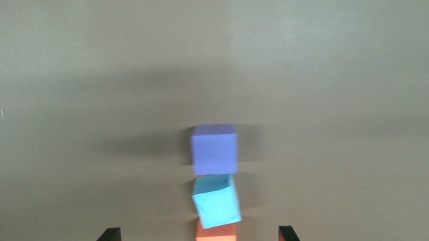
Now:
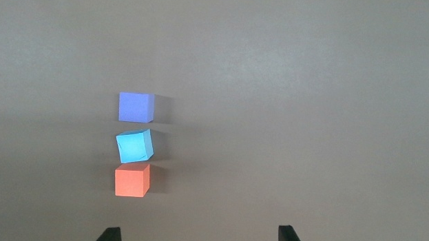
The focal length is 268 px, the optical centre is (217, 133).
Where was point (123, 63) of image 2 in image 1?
[185, 84]
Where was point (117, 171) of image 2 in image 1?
[199, 238]
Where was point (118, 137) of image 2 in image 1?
[196, 196]
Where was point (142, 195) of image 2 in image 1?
out of view
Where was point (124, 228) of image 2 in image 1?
out of view
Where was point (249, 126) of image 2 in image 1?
[372, 151]
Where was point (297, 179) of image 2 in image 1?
out of view
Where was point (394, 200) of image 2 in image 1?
out of view
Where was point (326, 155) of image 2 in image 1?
out of view
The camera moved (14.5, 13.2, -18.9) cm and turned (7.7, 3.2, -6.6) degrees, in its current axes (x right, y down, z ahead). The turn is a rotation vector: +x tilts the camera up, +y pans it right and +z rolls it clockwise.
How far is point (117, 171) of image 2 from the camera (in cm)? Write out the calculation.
Same point in image 1: (199, 238)
Lens distortion: small
Corrected for the turn = (199, 238) rotated by (-7.7, -3.2, 6.6) degrees = (167, 279)
Parallax in y = 279 - 171 = 108 px
Pixels from centre = 279 - 133 = 146 px
Depth = (focal length · move down - pixels from centre · move ahead) / parallax = (268 · 13.2 - 146 · (-18.9)) / 108 = (3537.6 - (-2759.4)) / 108 = 6297 / 108 = 58.3 cm
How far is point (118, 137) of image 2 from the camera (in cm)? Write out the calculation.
Same point in image 1: (196, 196)
Lens distortion: small
Corrected for the turn = (196, 196) rotated by (-7.7, -3.2, 6.6) degrees = (170, 232)
Parallax in y = 232 - 137 = 95 px
Pixels from centre = 232 - 133 = 99 px
Depth = (focal length · move down - pixels from centre · move ahead) / parallax = (268 · 13.2 - 99 · (-18.9)) / 95 = (3537.6 - (-1871.1)) / 95 = 5408.7 / 95 = 56.9 cm
